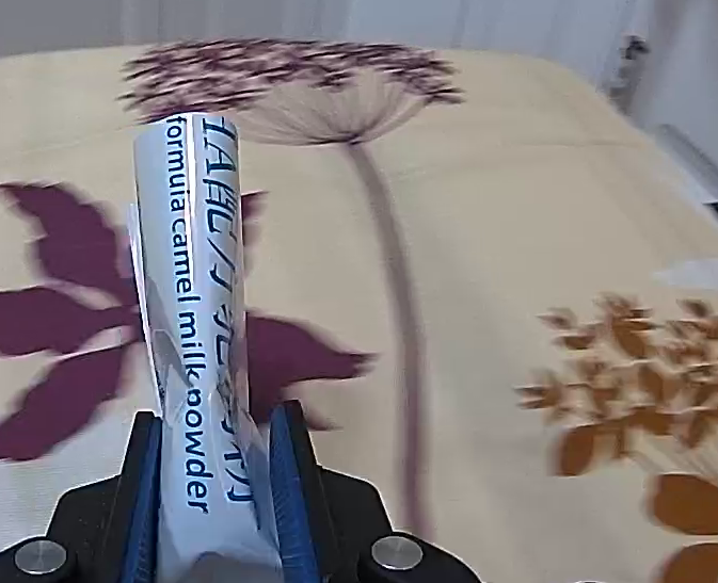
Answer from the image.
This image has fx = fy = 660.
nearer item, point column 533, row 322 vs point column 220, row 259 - Point column 220, row 259
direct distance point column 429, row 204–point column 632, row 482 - 13 cm
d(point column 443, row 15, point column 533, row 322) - 83 cm
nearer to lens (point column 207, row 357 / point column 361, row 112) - Point column 207, row 357
